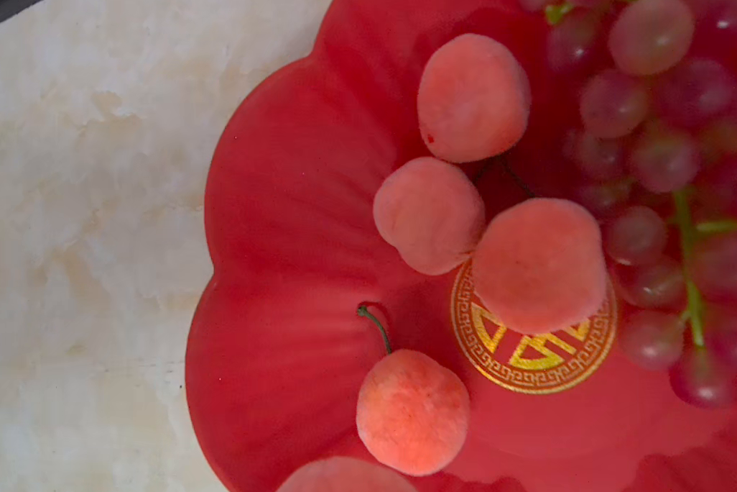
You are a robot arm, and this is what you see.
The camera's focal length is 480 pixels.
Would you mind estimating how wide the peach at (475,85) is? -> 38 mm
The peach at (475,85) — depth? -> 160 mm
